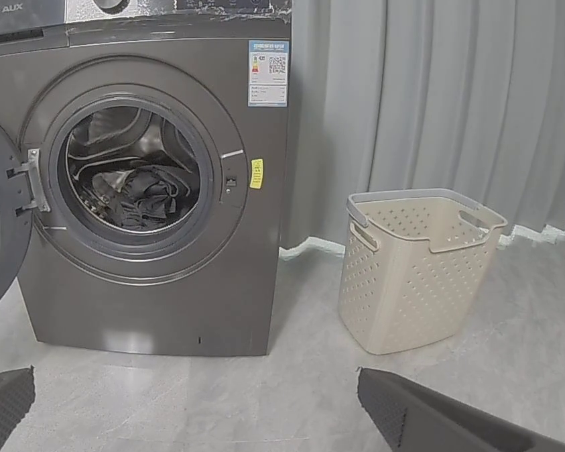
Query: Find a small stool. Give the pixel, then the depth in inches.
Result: can't see any small stool
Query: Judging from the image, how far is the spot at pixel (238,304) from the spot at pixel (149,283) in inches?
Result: 7.8
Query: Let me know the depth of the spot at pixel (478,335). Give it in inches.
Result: 38.8
